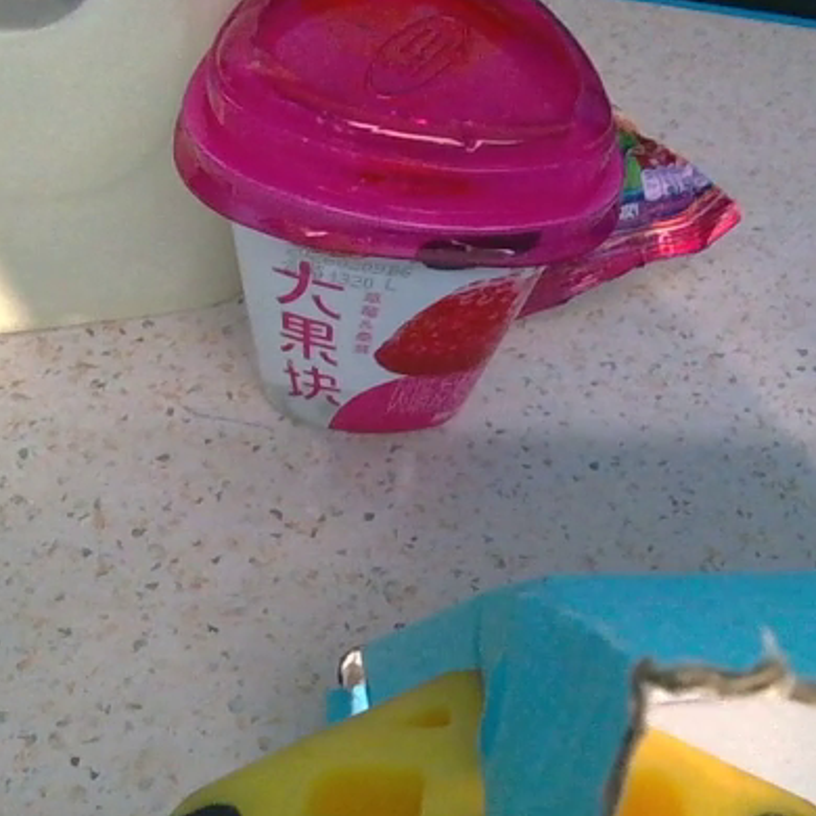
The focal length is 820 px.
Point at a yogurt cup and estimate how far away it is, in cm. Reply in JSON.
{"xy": [379, 176], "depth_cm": 15.7}
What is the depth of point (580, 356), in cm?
28.6
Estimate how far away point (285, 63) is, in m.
0.157
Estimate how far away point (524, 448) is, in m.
0.258
